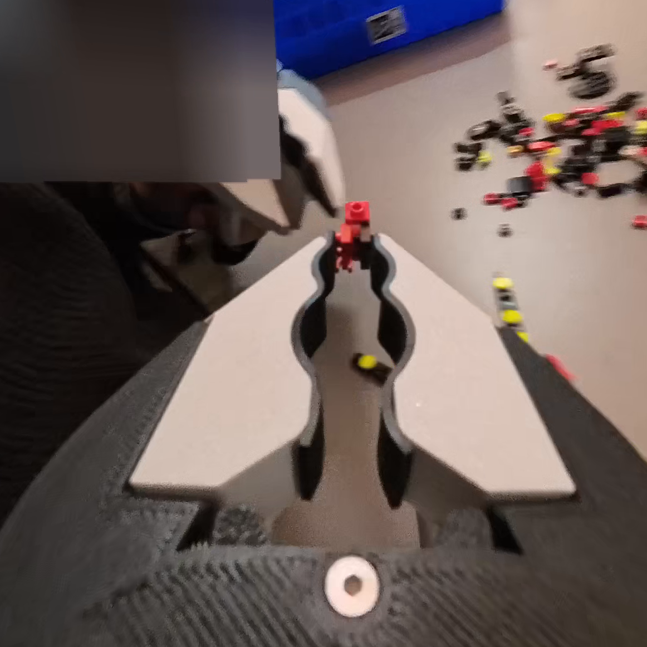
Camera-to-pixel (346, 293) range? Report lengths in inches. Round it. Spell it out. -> Twelve inches
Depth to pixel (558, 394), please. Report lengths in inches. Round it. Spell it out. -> Three inches
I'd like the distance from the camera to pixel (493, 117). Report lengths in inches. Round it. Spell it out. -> Fourteen inches
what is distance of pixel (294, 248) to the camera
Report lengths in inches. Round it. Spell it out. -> Fourteen inches
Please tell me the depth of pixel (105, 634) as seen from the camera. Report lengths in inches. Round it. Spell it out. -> Two inches
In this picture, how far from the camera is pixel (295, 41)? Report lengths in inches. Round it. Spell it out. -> Nineteen inches
